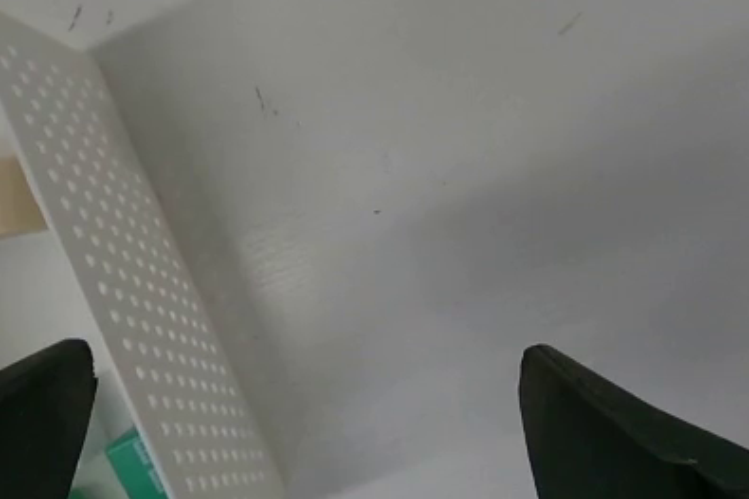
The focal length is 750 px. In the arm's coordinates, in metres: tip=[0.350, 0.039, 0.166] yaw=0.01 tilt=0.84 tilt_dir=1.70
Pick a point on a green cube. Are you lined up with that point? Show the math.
Green cube: at (127, 452)
Spot straight below the gripper: (369, 301)
Offset right in the picture ≈ -0.086 m
Offset up in the picture ≈ -0.055 m
Picture right, in the arm's axes = (cos(yaw), sin(yaw)) = (cos(0.01), sin(0.01)) = (1.000, 0.010)
Picture up, in the arm's axes = (-sin(yaw), cos(yaw)) = (-0.010, 1.000)
Move = offset right × picture right + offset up × picture up = -0.086 × (1.000, 0.010) + (-0.055) × (-0.010, 1.000) = (-0.085, -0.056) m
Goal = tip + move = (0.350, 0.039) + (-0.085, -0.056) = (0.265, -0.017) m
Distance to move = √((-0.085)² + (-0.056)²) = 0.102 m
Lined up (within 0.02 m)? 0.102 ≥ 0.02, so no
